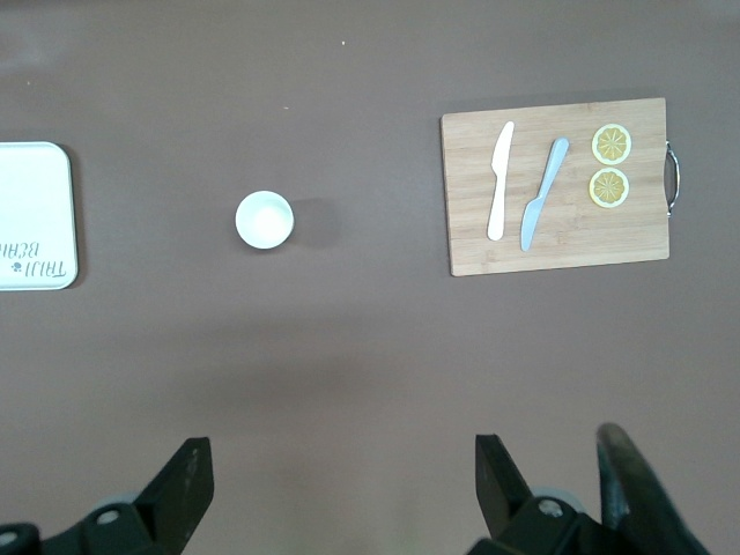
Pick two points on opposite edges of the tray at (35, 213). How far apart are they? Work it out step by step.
Physical size ≈ 22.5 cm
Opposite edges: (39, 141), (39, 290)
Size in the image = 290 − 141 = 149 px
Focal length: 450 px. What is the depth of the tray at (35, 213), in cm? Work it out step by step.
Depth = focal length × physical size ÷ size in the image = 450 × 22.5 ÷ 149 = 68.0 cm
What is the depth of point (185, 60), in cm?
65.9
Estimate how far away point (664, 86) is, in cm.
66.0
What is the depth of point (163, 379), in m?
0.695
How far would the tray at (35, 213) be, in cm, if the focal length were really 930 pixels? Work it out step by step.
Depth = focal length × physical size ÷ size in the image = 930 × 22.5 ÷ 149 = 140.4 cm
